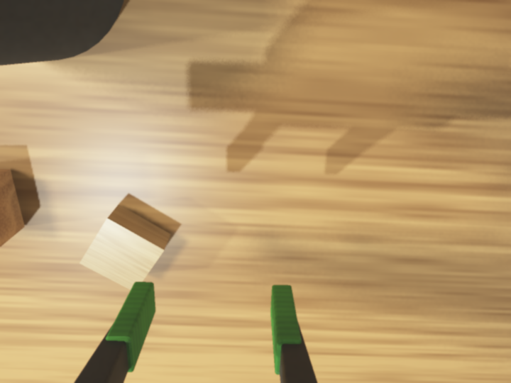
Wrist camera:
Q1. Which gripper-frame move puts the fingers right at pixel 462,99 in centimeters? Return JSON. Positive means right and up and forward.
A1. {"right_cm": 10.9, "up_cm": 5.7, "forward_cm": 6.8}

Q2. Which gripper-frame move puts the fingers right at pixel 238,109 in centimeters? Return JSON. Positive means right and up and forward.
A2. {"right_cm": 0.7, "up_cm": 5.3, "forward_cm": 6.7}

Q3. How far forward, along the gripper's axis, is the block at 125,247 from the tips of the jaws in centimeters? Return JSON.
A3. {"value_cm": 5.2}

Q4. What's the spacing between the jaw tips and pixel 340,284 in centimeters? Return JSON.
A4. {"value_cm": 10.3}

Q5. Camera view: the block at 125,247 left or right of the gripper? Return JSON.
A5. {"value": "left"}

